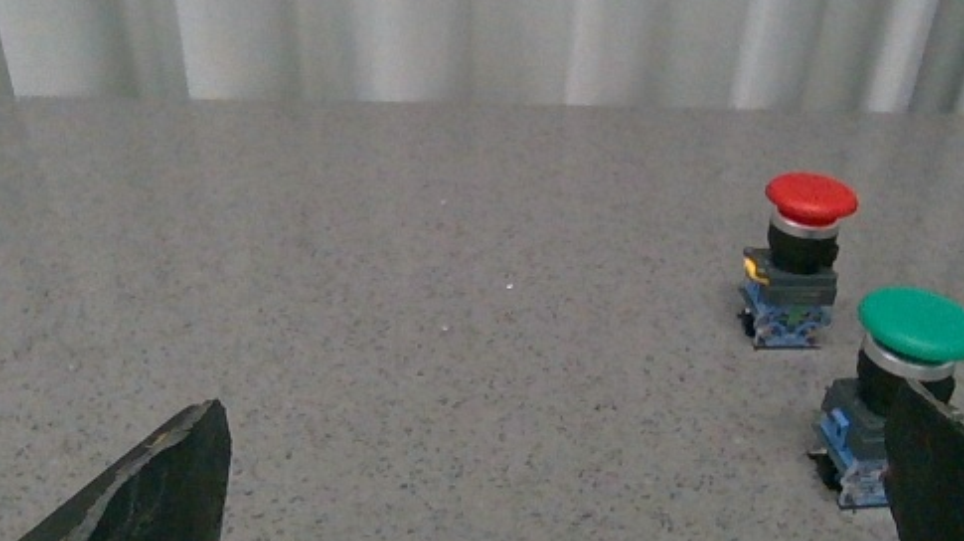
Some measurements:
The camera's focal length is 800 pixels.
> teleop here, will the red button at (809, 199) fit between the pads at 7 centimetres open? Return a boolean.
true
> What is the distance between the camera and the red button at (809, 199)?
13.3 inches
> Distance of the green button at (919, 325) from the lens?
10.3 inches
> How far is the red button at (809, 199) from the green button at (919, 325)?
3.5 inches
